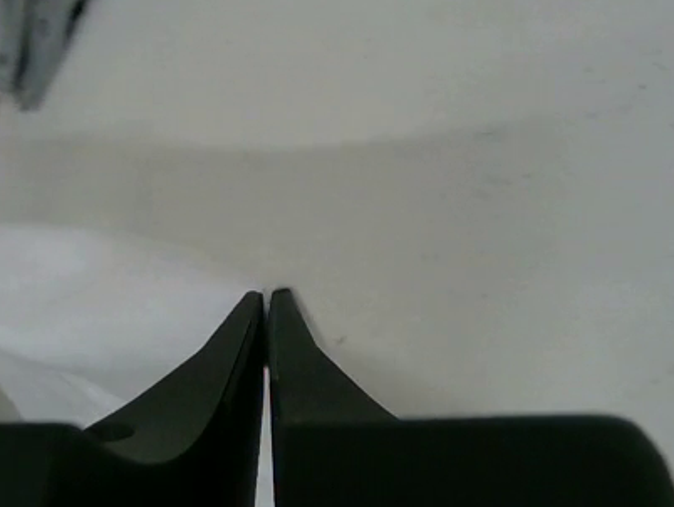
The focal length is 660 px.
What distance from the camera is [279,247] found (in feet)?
1.439

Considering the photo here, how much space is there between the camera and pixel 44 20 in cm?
63.1

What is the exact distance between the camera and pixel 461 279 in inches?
14.05

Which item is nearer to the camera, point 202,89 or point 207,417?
point 207,417

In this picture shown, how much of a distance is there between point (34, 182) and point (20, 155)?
51mm

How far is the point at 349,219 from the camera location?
0.407 metres

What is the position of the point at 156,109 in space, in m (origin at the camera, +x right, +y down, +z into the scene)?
(-0.154, -0.122, 0.547)

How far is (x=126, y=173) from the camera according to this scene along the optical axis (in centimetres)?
55.9

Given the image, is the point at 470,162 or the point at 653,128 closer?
the point at 653,128

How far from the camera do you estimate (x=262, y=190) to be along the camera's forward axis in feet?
1.493

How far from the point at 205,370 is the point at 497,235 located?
0.890ft

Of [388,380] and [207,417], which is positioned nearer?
[207,417]

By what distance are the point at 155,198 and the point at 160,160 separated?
3.3 centimetres

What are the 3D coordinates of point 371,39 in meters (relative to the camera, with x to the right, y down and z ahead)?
(0.022, -0.137, 0.417)

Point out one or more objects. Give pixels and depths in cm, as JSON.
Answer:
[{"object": "white cloth", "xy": [36, 281], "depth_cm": 27.1}]

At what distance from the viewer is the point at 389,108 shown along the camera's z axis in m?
0.400

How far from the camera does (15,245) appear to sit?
0.923ft

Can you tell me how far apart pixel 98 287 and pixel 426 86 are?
22.8 cm
